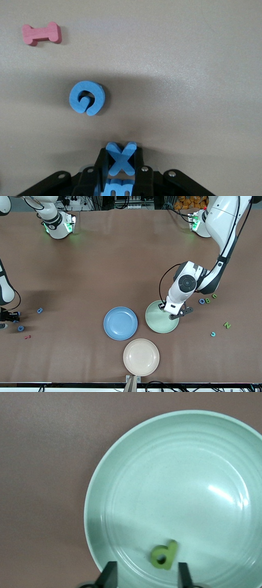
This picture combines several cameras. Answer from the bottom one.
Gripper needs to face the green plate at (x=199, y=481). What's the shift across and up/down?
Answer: Move the gripper 5.1 cm right and 8.1 cm up.
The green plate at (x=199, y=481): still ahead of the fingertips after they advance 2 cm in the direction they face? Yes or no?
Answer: yes
